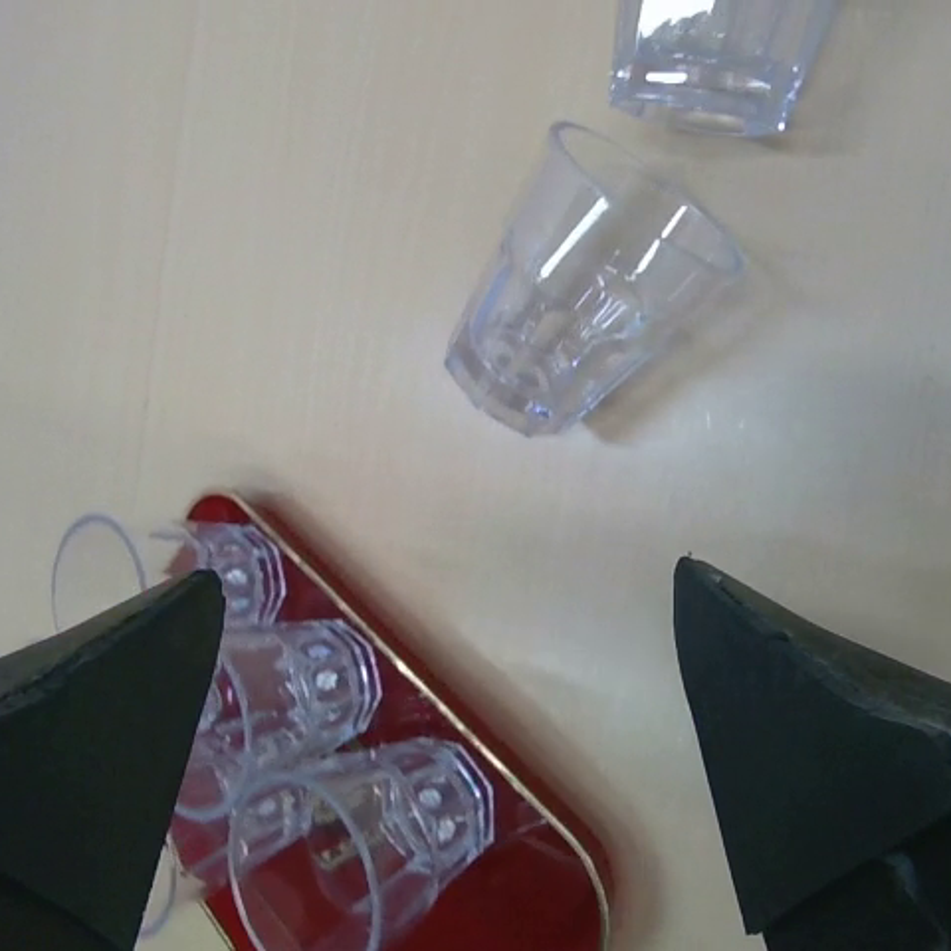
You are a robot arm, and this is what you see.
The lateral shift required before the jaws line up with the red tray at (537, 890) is 2.7 centimetres right.
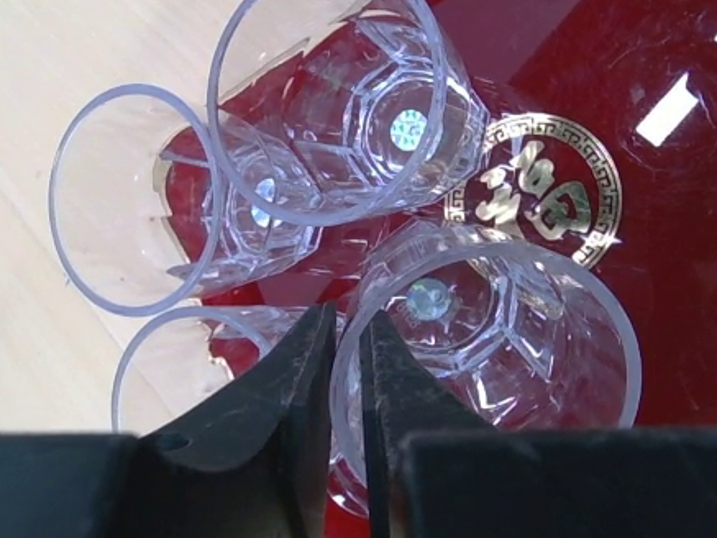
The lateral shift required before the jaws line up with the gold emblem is 5.8 centimetres right.
